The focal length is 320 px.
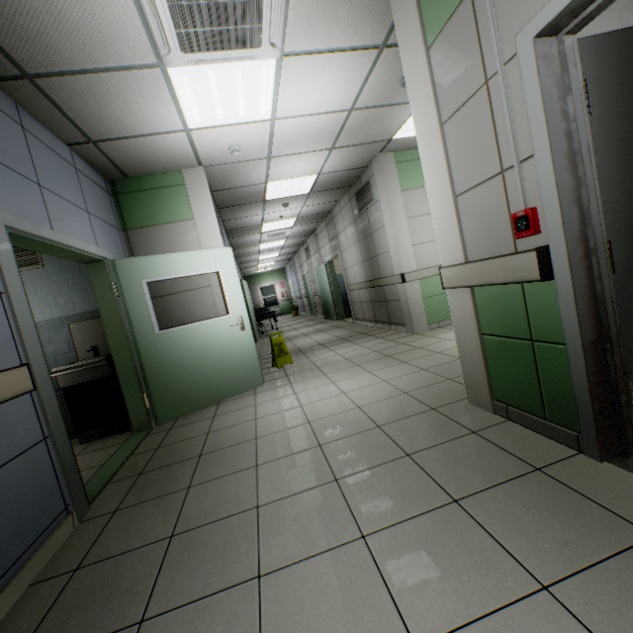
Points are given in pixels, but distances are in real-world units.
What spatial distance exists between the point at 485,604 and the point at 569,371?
1.21 meters

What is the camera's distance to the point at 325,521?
1.66 meters

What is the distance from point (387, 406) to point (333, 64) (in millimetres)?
3330

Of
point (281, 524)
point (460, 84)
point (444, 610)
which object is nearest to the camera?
point (444, 610)

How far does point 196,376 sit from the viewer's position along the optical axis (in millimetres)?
4090

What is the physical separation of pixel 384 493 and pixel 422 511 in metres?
0.25

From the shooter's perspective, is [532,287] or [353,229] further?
[353,229]

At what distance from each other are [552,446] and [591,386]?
1.55 feet

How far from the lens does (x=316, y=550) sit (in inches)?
58.6

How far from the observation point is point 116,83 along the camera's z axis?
271 centimetres

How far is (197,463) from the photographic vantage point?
8.72 feet

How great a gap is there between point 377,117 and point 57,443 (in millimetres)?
4897

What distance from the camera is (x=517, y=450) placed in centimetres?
188

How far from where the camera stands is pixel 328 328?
945cm

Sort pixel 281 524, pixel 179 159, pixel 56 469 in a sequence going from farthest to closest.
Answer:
pixel 179 159
pixel 56 469
pixel 281 524

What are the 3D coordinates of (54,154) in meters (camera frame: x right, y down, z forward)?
(-2.56, -1.58, 3.10)

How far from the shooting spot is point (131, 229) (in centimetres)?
444

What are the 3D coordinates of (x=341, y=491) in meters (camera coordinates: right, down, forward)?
(0.15, 1.03, 1.87)

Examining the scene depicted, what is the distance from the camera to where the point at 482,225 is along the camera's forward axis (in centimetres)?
206

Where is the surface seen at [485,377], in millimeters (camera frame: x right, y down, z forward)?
(1250, 451, 2346)

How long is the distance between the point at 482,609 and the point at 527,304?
58.7 inches

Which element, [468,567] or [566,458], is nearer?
[468,567]

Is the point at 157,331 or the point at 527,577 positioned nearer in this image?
the point at 527,577
